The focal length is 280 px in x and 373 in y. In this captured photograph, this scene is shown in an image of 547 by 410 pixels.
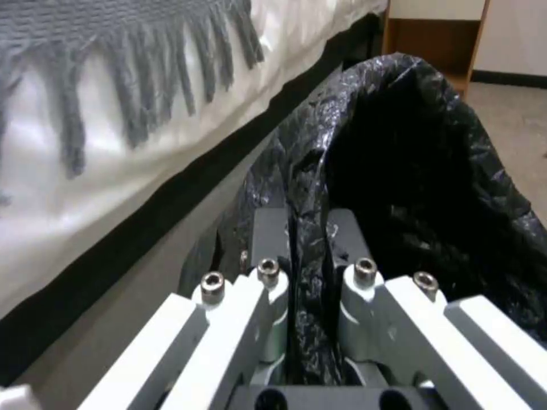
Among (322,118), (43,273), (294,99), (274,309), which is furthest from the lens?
(294,99)

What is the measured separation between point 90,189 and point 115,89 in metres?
0.087

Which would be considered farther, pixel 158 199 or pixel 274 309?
pixel 158 199

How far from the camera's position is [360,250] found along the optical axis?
0.335ft

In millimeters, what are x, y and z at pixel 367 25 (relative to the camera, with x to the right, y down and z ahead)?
(446, -632, 1315)

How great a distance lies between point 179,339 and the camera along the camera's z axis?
72 mm

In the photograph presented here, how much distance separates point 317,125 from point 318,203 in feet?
0.115

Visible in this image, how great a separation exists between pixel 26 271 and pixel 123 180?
4.46 inches

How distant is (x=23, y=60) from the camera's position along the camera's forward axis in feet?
0.791

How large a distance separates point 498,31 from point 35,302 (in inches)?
74.82

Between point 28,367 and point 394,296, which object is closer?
point 394,296

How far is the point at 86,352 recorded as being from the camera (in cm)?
43.0

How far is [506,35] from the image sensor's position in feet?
4.497

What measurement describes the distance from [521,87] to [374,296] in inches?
73.35

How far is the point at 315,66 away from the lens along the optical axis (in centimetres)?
89.3

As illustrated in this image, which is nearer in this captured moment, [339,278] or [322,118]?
[339,278]

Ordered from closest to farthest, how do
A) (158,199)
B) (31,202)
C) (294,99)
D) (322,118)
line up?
(322,118) → (31,202) → (158,199) → (294,99)

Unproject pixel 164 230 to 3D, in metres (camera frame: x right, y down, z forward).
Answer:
(-0.191, 0.035, 0.485)

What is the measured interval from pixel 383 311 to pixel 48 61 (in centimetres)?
32.1

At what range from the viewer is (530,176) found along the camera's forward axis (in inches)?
35.41

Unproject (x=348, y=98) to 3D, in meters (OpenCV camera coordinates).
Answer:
(0.037, -0.039, 0.138)

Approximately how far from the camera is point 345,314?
0.092 metres

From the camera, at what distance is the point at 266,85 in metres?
0.602
